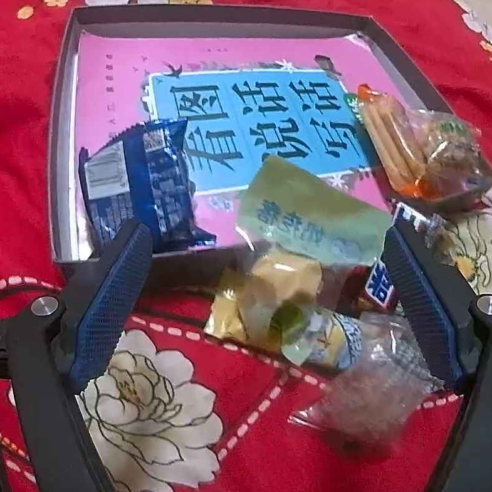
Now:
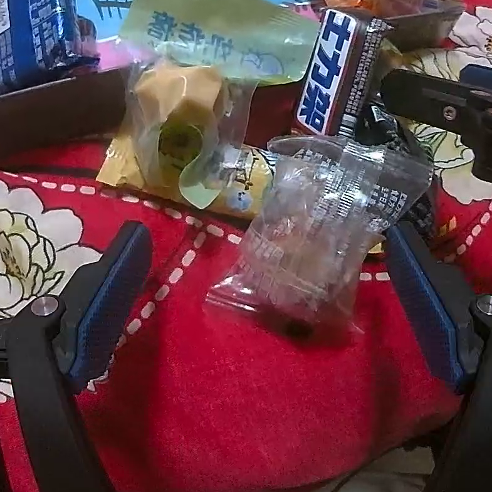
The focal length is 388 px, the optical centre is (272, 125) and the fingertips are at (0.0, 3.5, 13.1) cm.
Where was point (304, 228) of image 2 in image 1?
[381, 388]
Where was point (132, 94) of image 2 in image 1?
[249, 276]
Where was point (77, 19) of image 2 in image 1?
[189, 188]
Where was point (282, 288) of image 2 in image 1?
[355, 422]
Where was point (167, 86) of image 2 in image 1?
[283, 277]
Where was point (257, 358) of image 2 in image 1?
[323, 466]
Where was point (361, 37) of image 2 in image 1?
[422, 230]
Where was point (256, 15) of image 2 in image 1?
[344, 208]
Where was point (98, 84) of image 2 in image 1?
[212, 256]
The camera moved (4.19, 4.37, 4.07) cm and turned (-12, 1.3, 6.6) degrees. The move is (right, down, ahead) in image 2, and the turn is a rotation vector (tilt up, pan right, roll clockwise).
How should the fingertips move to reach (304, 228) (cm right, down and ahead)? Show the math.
In image 1: (381, 388)
Lens distortion: too large to triangulate
Estimated depth ≈ 11.5 cm
Right of the camera = (x - centre x) × depth / focal length = (304 - 272) × 11.5 / 388 = 0.9 cm
Down from the camera = (y - centre y) × depth / focal length = (228 - 125) × 11.5 / 388 = 3.1 cm
Offset = (right, down, depth) - fingertips = (0.9, 3.1, 11.5) - (0.0, 3.5, 13.1) = (0.9, -0.4, -1.6) cm
Is that point where the fingertips would close? yes
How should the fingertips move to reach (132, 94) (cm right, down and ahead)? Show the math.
In image 1: (249, 276)
Lens distortion: small
Without the rotation = (249, 276) rotated by (12, -1.3, -6.6) degrees = (254, 191)
Parallax in x = 254 - 132 = 122 px
Pixels from centre = 254 - 272 = -18 px
Depth = (focal length × move right - pixels from centre × move ahead) / parallax = (388 × 4.19 - (-18) × 4.07) / 122 = (1625.72 - (-73.26)) / 122 = 1698.98 / 122 = 13.9 cm
Right of the camera ≈ -5.3 cm
Down from the camera ≈ -1.2 cm
Offset = (right, down, depth) - fingertips = (-5.3, -1.2, 13.9) - (0.0, 3.5, 13.1) = (-5.3, -4.7, 0.8) cm
Is that point where the fingertips would close? no
